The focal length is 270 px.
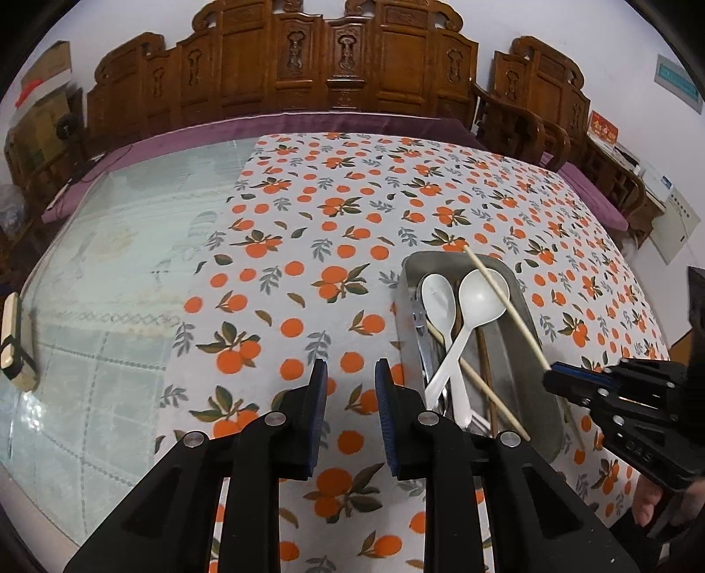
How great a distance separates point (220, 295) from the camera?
0.895ft

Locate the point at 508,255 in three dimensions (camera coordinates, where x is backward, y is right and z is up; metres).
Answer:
(-0.338, 0.223, 0.063)

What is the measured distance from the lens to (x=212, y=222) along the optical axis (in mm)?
343

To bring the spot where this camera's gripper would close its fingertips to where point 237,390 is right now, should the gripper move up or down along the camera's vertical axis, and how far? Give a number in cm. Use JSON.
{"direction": "down", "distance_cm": 4.6}

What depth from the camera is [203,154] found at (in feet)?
1.56

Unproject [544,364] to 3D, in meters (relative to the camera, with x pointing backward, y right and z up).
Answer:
(-0.155, 0.139, -0.047)

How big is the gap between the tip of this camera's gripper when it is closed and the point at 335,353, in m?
0.12

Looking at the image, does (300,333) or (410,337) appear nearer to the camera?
(410,337)

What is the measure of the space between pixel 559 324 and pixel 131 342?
0.53 meters

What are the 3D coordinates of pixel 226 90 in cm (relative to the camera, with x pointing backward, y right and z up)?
(-85.7, -57.0, 95.4)

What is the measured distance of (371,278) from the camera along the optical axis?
0.976 feet

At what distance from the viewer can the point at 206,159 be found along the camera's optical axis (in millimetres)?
462

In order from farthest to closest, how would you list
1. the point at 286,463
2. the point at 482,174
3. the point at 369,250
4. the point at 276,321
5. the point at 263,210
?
the point at 482,174 > the point at 263,210 > the point at 369,250 > the point at 276,321 > the point at 286,463

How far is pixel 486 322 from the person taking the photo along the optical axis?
0.819 ft

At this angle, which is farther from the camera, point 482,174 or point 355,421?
point 482,174

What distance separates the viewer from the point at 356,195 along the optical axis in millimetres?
388

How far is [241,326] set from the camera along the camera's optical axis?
0.833 feet

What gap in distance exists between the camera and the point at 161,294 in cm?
27.3

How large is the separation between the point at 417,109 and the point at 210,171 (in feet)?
3.27

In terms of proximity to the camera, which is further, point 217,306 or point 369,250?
point 369,250

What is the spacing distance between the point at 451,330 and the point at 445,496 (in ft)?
0.71

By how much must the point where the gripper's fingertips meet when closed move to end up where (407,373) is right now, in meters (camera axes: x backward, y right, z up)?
(-0.094, 0.048, -0.028)

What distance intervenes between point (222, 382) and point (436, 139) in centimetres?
101.5

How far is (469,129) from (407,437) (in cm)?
130.6

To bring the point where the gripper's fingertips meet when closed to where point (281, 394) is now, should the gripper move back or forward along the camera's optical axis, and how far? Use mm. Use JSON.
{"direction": "forward", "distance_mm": 87}

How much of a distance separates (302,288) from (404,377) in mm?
138

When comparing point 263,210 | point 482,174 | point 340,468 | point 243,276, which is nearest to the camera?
point 340,468
